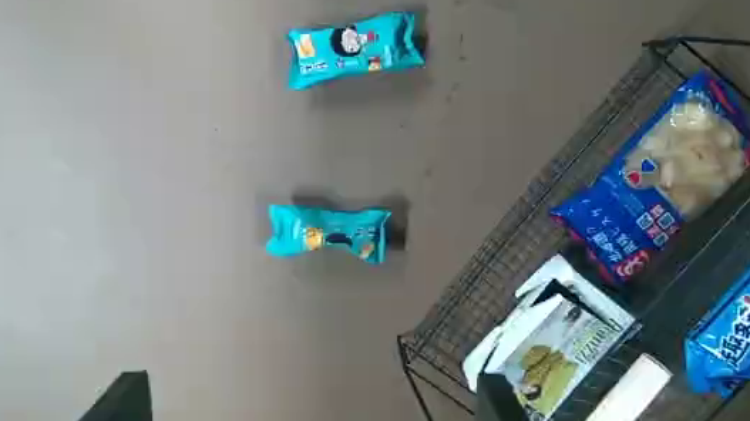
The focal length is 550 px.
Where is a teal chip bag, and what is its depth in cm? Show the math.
Location: (299, 228)
Opposite edges: (272, 228), (384, 237)
Size in the image = √((384 - 272)² + (237 - 228)²) = 112 px
Actual size ≈ 11.1 cm
Depth = focal length × actual size / size in the image = 550 × 11.1 / 112 = 54.5 cm
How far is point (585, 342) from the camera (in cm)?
53.4
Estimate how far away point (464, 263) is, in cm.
58.2
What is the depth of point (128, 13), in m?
0.55
